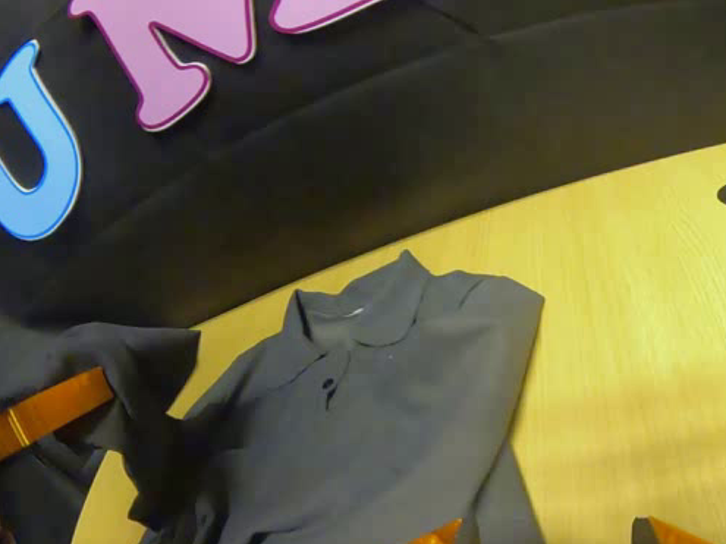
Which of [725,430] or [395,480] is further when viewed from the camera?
[395,480]

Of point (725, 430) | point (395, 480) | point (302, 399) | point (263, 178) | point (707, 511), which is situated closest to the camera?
point (707, 511)

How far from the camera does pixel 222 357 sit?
0.65 m

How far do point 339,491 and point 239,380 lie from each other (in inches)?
11.71

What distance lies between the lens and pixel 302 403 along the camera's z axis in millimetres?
449

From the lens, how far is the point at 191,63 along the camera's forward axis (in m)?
0.45

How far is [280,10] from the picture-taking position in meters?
0.40

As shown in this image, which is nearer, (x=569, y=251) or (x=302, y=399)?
(x=569, y=251)

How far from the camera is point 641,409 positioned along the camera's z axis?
0.22 metres

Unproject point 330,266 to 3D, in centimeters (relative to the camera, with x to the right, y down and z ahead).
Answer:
(-4.7, -1.0, 66.9)

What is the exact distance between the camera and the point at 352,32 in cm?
41.1

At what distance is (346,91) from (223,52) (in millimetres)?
150

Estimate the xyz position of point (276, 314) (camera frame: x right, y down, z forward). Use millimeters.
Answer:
(-122, 62, 647)

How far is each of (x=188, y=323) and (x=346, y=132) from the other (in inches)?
19.91

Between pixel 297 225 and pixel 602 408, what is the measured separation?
46.8 centimetres

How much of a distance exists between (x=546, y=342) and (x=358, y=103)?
0.33m

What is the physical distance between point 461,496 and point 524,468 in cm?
4.4

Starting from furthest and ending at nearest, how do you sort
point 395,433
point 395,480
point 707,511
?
point 395,433 → point 395,480 → point 707,511

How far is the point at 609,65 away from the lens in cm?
38.6

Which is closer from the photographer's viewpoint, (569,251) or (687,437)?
(687,437)

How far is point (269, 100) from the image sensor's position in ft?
1.57

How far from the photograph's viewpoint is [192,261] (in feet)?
2.26

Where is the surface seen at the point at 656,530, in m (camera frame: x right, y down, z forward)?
(0.077, 0.084, 0.095)
